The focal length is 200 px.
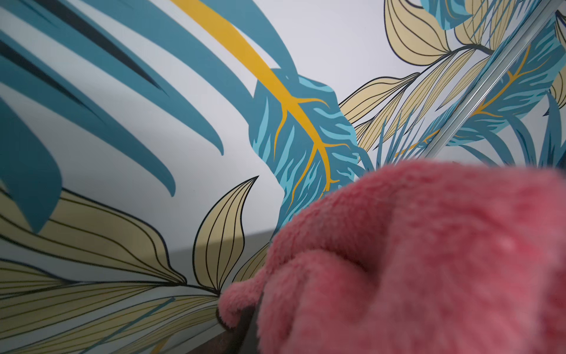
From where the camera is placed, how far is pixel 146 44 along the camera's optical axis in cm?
11.8

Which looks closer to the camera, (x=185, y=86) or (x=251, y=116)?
(x=185, y=86)

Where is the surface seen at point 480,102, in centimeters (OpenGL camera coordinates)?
(56.0, 19.5, -55.8)

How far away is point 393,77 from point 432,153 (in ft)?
1.467

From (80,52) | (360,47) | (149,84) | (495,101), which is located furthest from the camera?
(495,101)

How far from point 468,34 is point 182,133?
528 millimetres

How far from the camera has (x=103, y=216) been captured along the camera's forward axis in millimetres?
158

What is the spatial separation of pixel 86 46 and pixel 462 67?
0.632 m

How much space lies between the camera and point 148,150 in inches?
5.97

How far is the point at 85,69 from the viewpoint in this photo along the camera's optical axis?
109mm

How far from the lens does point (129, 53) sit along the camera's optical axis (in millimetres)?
116

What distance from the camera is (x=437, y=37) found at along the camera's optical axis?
317 mm

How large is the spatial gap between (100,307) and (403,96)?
1.680ft

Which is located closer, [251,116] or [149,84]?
[149,84]

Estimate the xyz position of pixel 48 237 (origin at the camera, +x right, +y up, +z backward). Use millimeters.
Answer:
(-169, -41, -143)

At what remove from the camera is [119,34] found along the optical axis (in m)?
0.109

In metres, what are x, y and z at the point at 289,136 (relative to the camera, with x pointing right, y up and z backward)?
(0.009, 0.045, -0.239)

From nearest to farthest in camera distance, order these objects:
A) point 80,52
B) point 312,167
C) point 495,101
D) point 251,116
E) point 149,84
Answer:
1. point 80,52
2. point 149,84
3. point 251,116
4. point 312,167
5. point 495,101

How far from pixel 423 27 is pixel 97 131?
0.392 metres

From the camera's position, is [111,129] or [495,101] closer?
[111,129]

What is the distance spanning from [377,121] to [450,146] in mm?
433

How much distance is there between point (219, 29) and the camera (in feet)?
0.445

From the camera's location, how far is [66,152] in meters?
0.123
